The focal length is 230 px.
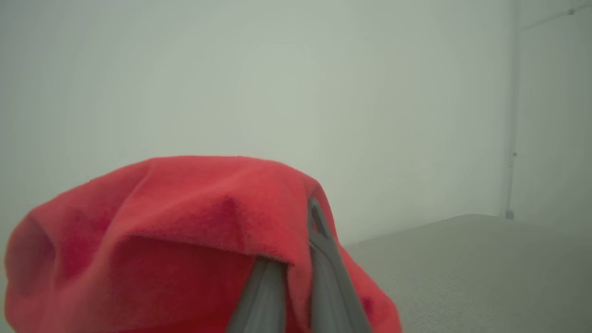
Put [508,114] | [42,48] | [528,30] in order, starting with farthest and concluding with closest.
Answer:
[508,114], [528,30], [42,48]

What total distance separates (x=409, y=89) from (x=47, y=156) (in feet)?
3.562

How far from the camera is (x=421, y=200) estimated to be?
0.925 meters

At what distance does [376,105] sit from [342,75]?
0.538 feet

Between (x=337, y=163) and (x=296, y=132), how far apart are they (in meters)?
0.184

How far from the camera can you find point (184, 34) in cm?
59.2

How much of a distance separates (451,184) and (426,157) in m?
0.186

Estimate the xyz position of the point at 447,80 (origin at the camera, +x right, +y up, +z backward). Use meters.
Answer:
(0.571, 0.390, -0.853)

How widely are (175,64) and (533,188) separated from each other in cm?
124.6

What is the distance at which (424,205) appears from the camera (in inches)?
36.63

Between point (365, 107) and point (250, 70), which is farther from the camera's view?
point (365, 107)

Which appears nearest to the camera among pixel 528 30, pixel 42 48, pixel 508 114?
pixel 42 48

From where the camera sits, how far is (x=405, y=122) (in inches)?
33.14

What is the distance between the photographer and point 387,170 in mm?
859

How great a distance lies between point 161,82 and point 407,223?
0.961 m

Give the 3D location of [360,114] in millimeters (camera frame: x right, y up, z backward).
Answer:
(224, 240, -791)

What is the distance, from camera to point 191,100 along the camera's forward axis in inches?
24.59

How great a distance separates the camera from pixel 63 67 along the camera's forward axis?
0.519m

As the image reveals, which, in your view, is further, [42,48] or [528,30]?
[528,30]

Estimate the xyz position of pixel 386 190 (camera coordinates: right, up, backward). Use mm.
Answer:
(344, -24, -871)

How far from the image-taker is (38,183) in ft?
1.757

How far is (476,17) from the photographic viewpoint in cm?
75.5
